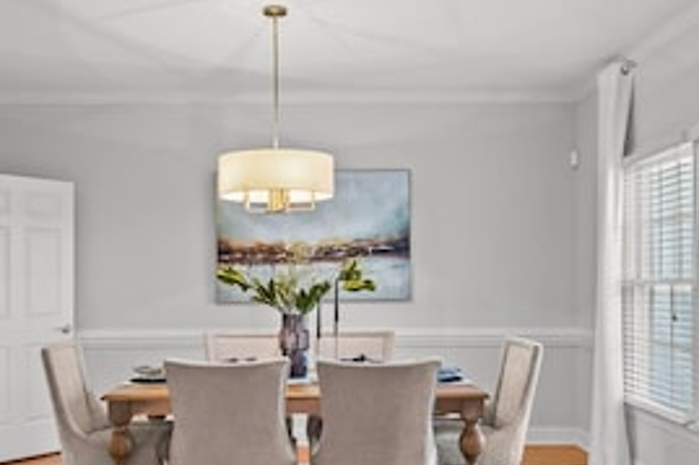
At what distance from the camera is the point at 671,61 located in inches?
201

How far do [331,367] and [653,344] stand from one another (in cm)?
258

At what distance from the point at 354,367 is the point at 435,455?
2.40 feet

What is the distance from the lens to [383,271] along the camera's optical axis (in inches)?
265

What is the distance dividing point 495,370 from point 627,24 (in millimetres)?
2727

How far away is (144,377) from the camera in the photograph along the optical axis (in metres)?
4.52

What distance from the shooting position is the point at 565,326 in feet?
22.3

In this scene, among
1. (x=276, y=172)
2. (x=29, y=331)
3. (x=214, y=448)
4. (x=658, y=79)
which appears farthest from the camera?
(x=29, y=331)

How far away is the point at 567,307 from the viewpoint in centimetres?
680

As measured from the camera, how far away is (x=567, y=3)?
15.4ft

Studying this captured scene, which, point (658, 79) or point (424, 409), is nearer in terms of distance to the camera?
point (424, 409)

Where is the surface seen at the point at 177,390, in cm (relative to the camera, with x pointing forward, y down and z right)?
(370, 62, -67)

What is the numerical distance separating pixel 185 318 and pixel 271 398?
3.13 meters

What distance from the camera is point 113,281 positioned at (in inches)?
265

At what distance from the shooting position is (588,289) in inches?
262

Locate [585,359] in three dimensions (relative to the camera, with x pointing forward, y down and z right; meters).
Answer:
(6.64, 0.89, 1.65)

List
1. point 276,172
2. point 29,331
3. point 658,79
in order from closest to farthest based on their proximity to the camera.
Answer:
point 276,172 < point 658,79 < point 29,331

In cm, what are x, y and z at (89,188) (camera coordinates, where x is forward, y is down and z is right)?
(674, -31, -184)

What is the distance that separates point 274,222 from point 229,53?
1.51 meters

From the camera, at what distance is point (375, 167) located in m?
6.80

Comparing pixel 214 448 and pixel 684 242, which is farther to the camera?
pixel 684 242

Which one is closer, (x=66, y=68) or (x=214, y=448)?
(x=214, y=448)

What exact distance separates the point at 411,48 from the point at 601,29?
3.46 feet
